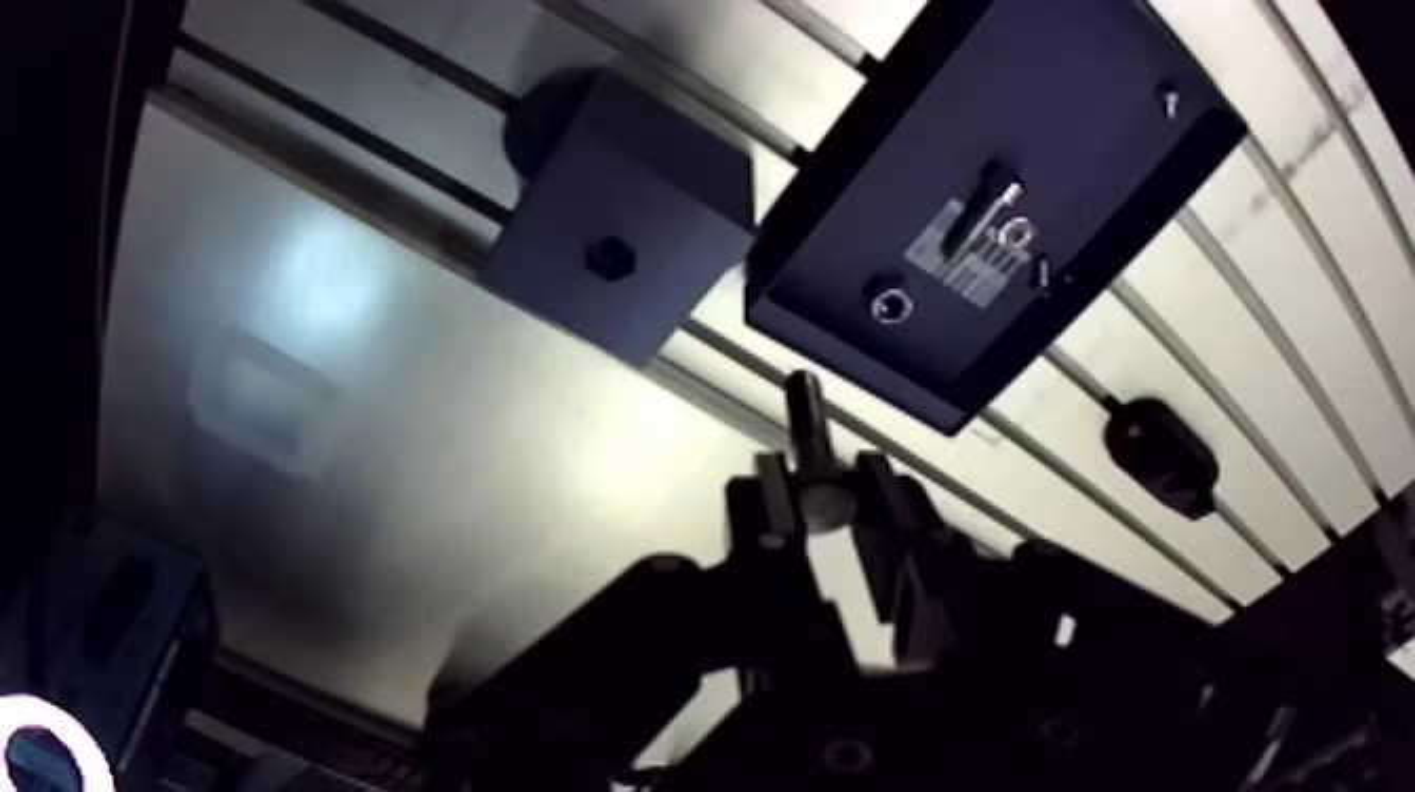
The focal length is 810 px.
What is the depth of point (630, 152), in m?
0.264
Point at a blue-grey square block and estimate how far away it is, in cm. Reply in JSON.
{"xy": [664, 177], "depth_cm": 26.6}
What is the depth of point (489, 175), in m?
0.340
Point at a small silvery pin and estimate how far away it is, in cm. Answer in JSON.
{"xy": [999, 207], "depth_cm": 31.3}
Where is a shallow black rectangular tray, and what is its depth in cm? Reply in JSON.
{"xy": [1093, 108], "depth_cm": 28.9}
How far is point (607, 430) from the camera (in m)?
0.419
